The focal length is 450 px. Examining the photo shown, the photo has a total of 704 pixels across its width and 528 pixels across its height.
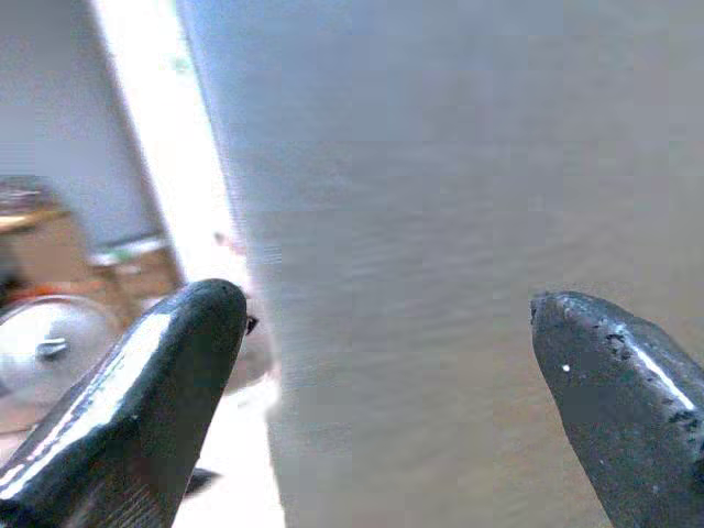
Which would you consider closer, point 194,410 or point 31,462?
point 31,462

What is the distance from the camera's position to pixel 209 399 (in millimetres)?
83

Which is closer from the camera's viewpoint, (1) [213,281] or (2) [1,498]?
(2) [1,498]

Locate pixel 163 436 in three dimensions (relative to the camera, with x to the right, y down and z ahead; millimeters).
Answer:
(-28, 27, 66)

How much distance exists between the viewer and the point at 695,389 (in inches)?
2.41

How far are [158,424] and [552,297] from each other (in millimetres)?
78

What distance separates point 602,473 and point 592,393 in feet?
0.046

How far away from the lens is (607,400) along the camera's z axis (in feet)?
0.245

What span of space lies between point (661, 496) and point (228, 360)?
3.05 inches

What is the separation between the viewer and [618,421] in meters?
0.072

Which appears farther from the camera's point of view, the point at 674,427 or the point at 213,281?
the point at 213,281

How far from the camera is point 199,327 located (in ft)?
0.255

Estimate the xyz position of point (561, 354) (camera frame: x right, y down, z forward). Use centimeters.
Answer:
(4.3, 2.0, 9.0)

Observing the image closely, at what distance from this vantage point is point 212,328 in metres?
0.083

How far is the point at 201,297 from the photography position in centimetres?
8.3

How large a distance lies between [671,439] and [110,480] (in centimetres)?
7.5

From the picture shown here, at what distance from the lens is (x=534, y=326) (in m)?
0.104

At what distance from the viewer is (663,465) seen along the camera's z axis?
0.062 metres

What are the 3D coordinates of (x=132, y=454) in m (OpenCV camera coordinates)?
(-0.030, 0.027, 0.060)
